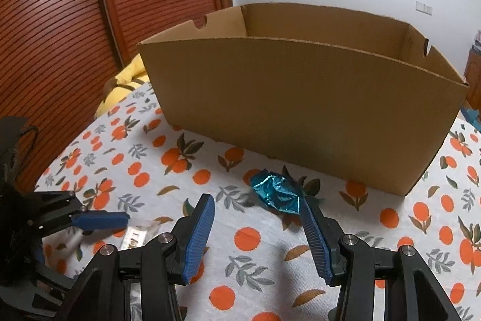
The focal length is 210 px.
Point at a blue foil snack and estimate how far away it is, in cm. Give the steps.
Location: (274, 188)
Edge pixels: (270, 206), (282, 175)
Size in pixels = √((282 − 270)² + (206 − 175)²) = 33 px
Physical size ≈ 2.7 cm
Distance from the camera = focal length × physical size ÷ size in pixels = 210 × 2.7 ÷ 33 = 17.2 cm
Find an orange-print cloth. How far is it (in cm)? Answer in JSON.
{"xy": [257, 297], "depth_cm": 11.7}
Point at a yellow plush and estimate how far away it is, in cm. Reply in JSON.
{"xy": [132, 76], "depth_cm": 56.9}
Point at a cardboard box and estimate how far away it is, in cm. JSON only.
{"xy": [334, 91], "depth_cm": 12.7}
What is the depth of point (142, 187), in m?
0.196
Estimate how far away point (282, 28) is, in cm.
32.6
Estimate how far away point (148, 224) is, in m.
0.164
